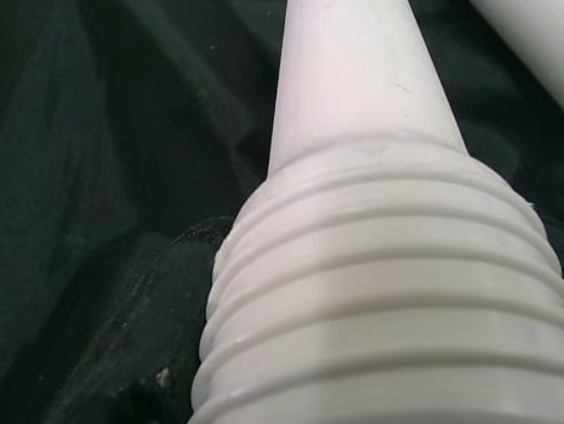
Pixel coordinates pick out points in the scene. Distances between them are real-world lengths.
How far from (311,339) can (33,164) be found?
136mm

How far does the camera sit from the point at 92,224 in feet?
0.450

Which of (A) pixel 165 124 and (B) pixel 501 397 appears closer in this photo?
(B) pixel 501 397

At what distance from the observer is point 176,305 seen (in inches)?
2.62

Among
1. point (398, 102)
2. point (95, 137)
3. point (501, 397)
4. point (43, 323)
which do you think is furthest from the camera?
point (95, 137)

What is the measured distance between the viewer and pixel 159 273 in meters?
0.070

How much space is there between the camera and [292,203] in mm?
62

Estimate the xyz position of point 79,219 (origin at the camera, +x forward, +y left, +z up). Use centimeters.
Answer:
(14.0, 5.5, -0.2)

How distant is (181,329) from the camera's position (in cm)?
6.4

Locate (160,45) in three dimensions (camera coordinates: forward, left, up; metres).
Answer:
(0.200, 0.049, 0.068)

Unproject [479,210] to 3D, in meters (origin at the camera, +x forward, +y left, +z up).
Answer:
(0.059, -0.024, 0.000)

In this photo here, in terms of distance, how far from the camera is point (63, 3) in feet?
0.836

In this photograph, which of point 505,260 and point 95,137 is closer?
point 505,260

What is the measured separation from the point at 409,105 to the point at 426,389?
4.6cm

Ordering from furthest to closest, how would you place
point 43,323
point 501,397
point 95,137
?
point 95,137 → point 43,323 → point 501,397

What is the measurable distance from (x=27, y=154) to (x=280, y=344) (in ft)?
0.461

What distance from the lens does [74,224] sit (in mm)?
138

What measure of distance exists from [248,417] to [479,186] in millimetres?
39

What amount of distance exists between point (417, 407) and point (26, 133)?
0.551 feet

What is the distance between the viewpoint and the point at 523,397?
2.07 inches

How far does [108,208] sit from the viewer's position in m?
0.141

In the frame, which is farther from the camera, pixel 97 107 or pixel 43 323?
pixel 97 107

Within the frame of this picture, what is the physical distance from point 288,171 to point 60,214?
97mm
